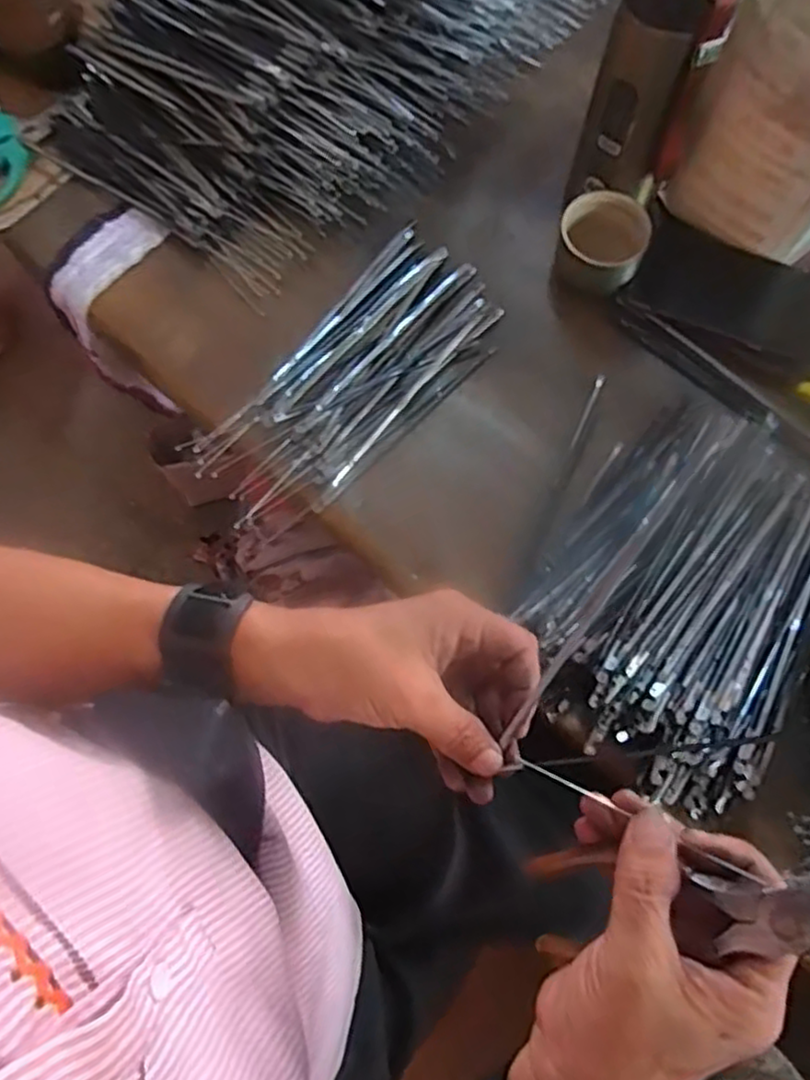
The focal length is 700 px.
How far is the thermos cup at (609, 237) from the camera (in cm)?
52.2
